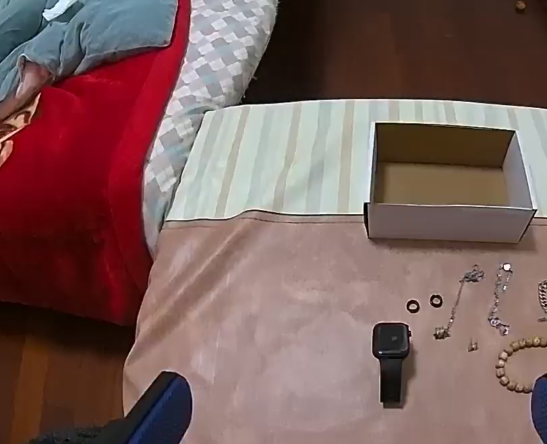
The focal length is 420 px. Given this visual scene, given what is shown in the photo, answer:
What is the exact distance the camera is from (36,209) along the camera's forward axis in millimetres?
579

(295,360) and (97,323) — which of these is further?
(97,323)

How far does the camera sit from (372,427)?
351 millimetres

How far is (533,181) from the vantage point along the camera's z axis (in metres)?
0.459

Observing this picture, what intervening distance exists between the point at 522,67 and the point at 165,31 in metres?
1.213

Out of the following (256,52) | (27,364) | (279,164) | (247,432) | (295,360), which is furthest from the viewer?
(27,364)

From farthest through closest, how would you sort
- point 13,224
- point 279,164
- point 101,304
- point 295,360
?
1. point 101,304
2. point 13,224
3. point 279,164
4. point 295,360

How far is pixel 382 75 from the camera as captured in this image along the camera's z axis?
1.305 m

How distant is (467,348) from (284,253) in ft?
0.752

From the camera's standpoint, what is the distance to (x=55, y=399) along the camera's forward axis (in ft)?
3.016

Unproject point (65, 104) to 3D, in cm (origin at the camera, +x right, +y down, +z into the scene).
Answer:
(-39.5, -22.0, 68.2)

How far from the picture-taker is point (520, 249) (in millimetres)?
413

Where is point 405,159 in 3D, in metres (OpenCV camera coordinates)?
(0.168, -0.083, 0.512)

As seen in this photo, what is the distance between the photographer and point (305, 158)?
1.787 feet

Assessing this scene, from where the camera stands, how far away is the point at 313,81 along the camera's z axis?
134.8 centimetres

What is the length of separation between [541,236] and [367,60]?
44.00 inches

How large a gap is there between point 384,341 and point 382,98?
104.9cm

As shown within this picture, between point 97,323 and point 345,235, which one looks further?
point 97,323

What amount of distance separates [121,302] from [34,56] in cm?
53.9

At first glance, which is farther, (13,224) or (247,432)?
(13,224)

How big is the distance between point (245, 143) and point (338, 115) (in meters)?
0.140

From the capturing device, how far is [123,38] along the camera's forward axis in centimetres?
71.4

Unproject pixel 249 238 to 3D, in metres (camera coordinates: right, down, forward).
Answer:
(-0.029, 0.020, 0.495)
